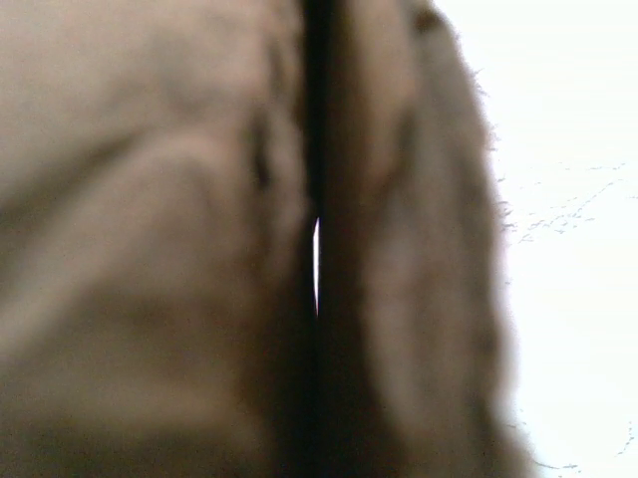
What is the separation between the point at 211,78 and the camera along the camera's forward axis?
26.2cm

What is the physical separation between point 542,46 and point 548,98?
0.123 ft

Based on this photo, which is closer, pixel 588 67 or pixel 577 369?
pixel 577 369

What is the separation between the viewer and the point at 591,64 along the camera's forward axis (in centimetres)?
21.7

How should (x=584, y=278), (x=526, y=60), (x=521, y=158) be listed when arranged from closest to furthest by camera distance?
(x=584, y=278) < (x=521, y=158) < (x=526, y=60)

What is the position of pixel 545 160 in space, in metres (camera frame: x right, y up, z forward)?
(0.115, 0.041, 0.198)

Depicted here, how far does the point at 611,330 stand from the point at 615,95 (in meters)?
0.129

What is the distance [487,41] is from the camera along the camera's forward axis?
0.748 ft

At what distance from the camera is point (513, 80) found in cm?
21.7

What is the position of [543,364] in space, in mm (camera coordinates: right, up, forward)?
(95, -52, 164)

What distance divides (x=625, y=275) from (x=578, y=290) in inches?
0.89

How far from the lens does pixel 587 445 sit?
15.2cm

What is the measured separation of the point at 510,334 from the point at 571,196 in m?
0.077

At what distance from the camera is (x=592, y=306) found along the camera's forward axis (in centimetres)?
17.1

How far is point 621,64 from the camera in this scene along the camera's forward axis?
0.216 meters

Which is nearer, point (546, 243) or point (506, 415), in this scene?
point (506, 415)

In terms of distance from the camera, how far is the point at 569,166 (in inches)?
7.70

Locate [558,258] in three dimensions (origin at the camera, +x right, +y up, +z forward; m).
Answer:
(0.111, -0.007, 0.179)

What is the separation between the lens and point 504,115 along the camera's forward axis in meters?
0.209

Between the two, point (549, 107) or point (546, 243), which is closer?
point (546, 243)

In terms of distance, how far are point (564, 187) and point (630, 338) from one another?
7.4 cm

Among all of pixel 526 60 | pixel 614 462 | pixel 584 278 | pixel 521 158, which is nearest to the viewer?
pixel 614 462

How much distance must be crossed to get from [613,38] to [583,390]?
0.198 m
